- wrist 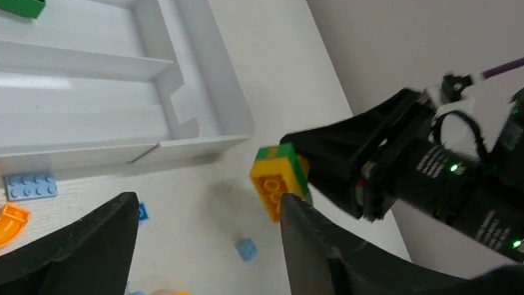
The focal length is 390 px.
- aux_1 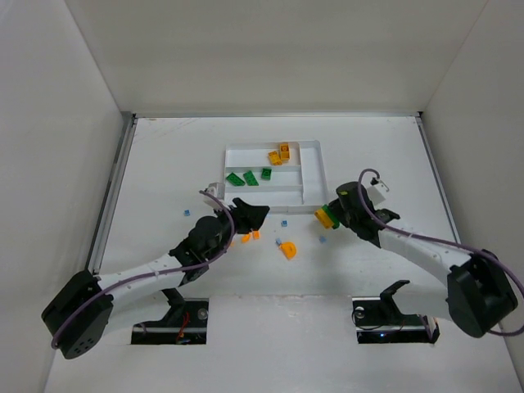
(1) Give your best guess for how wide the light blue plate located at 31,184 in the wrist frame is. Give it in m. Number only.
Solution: 0.017
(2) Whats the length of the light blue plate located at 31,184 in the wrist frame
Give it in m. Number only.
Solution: 0.031
